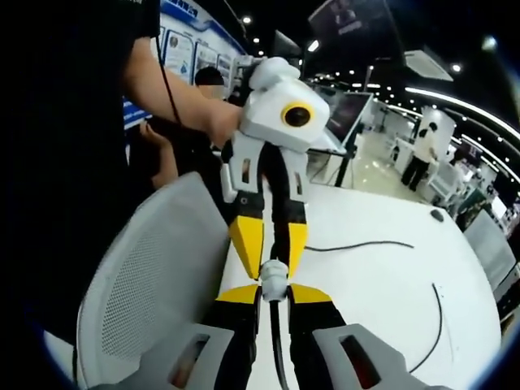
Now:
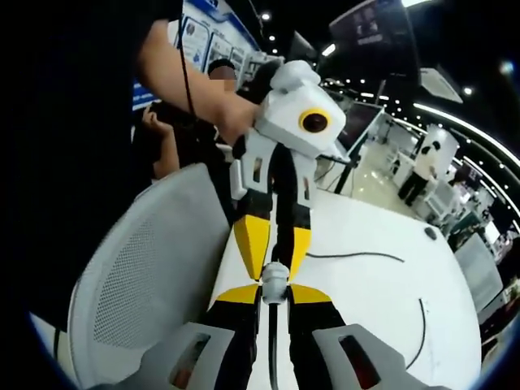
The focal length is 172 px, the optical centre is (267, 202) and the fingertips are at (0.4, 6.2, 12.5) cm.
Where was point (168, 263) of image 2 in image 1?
[172, 272]
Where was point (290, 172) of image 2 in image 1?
[281, 169]
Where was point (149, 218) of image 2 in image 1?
[149, 229]
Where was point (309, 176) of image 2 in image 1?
[301, 171]
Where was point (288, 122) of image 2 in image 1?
[270, 119]
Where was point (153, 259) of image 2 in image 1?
[156, 269]
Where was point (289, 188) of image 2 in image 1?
[281, 185]
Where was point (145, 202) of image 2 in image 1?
[144, 214]
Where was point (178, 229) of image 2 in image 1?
[178, 238]
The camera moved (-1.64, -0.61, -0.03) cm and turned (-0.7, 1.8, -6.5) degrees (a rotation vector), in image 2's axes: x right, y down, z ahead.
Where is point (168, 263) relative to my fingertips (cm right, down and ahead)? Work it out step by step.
Match in image 1: (172, 272)
Lens distortion: too large to triangulate
Depth ≈ 23.4 cm
Right of the camera ≈ -16.1 cm
Down from the camera ≈ 9.9 cm
From the fingertips = (right, down, depth) − fingertips = (-16.1, 9.9, 23.4) − (0.4, 6.2, 12.5) = (-16.5, 3.7, 10.9) cm
Between the fingers? no
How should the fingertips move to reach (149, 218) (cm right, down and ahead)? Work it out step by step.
Match in image 1: (149, 229)
Lens distortion: too large to triangulate
Depth ≈ 21.1 cm
Right of the camera ≈ -17.6 cm
Down from the camera ≈ 2.4 cm
From the fingertips = (right, down, depth) − fingertips = (-17.6, 2.4, 21.1) − (0.4, 6.2, 12.5) = (-18.0, -3.8, 8.6) cm
Between the fingers? no
